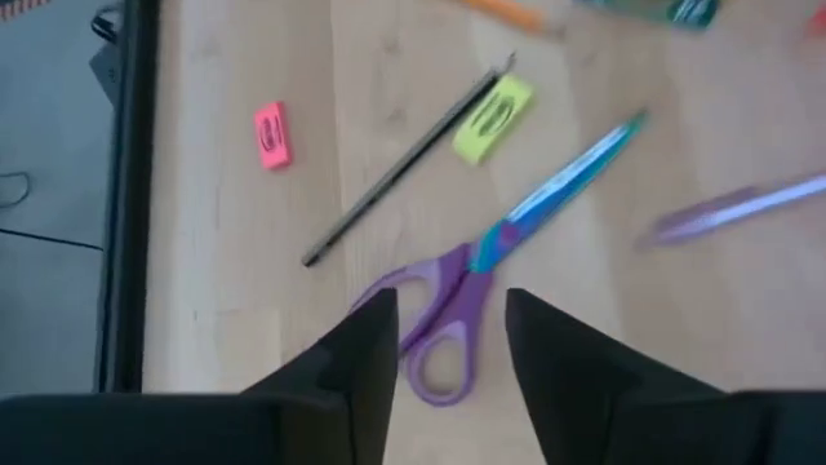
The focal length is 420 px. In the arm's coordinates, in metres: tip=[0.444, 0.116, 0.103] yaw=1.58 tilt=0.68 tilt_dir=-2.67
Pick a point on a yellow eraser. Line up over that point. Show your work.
Yellow eraser: pixel (492, 119)
Spot straight below the gripper: (511, 325)
Error right in the picture ≈ -0.003 m
Error up in the picture ≈ 0.109 m
Picture right, in the arm's axes = (cos(yaw), sin(yaw)) = (cos(1.58), sin(1.58)) = (-0.009, 1.000)
Picture up, in the arm's axes = (-sin(yaw), cos(yaw)) = (-1.000, -0.009)
Move = error right * picture right + error up * picture up = -0.003 * (-0.009, 1.000) + 0.109 * (-1.000, -0.009) = (-0.109, -0.004) m
Target = tip + move = (0.444, 0.116) + (-0.109, -0.004) = (0.335, 0.112) m
Length of the move = sqrt((-0.109)^2 + (-0.004)^2) = 0.109 m
Lined up before moving (within 0.02 m)? 0.109 >= 0.02, so no
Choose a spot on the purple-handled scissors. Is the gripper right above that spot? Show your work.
Purple-handled scissors: pixel (484, 279)
Spot straight below the gripper: (511, 325)
Error right in the picture ≈ -0.012 m
Error up in the picture ≈ 0.022 m
Picture right, in the arm's axes = (cos(yaw), sin(yaw)) = (cos(1.58), sin(1.58)) = (-0.009, 1.000)
Picture up, in the arm's axes = (-sin(yaw), cos(yaw)) = (-1.000, -0.009)
Move = error right * picture right + error up * picture up = -0.012 * (-0.009, 1.000) + 0.022 * (-1.000, -0.009) = (-0.022, -0.012) m
Target = tip + move = (0.444, 0.116) + (-0.022, -0.012) = (0.422, 0.104) m
Length of the move = sqrt((-0.022)^2 + (-0.012)^2) = 0.025 m
Lined up (within 0.02 m)? 0.025 >= 0.02, so no
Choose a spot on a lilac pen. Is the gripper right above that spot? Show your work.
Lilac pen: pixel (736, 211)
Spot straight below the gripper: (511, 325)
Error right in the picture ≈ 0.101 m
Error up in the picture ≈ 0.047 m
Picture right, in the arm's axes = (cos(yaw), sin(yaw)) = (cos(1.58), sin(1.58)) = (-0.009, 1.000)
Picture up, in the arm's axes = (-sin(yaw), cos(yaw)) = (-1.000, -0.009)
Move = error right * picture right + error up * picture up = 0.101 * (-0.009, 1.000) + 0.047 * (-1.000, -0.009) = (-0.048, 0.101) m
Target = tip + move = (0.444, 0.116) + (-0.048, 0.101) = (0.396, 0.217) m
Length of the move = sqrt((-0.048)^2 + 0.101^2) = 0.112 m
Lined up (within 0.02 m)? 0.112 >= 0.02, so no
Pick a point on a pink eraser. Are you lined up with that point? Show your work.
Pink eraser: pixel (270, 136)
Spot straight below the gripper: (511, 325)
Error right in the picture ≈ -0.148 m
Error up in the picture ≈ 0.122 m
Picture right, in the arm's axes = (cos(yaw), sin(yaw)) = (cos(1.58), sin(1.58)) = (-0.009, 1.000)
Picture up, in the arm's axes = (-sin(yaw), cos(yaw)) = (-1.000, -0.009)
Move = error right * picture right + error up * picture up = -0.148 * (-0.009, 1.000) + 0.122 * (-1.000, -0.009) = (-0.121, -0.149) m
Target = tip + move = (0.444, 0.116) + (-0.121, -0.149) = (0.323, -0.033) m
Length of the move = sqrt((-0.121)^2 + (-0.149)^2) = 0.192 m
Lined up (within 0.02 m)? 0.192 >= 0.02, so no
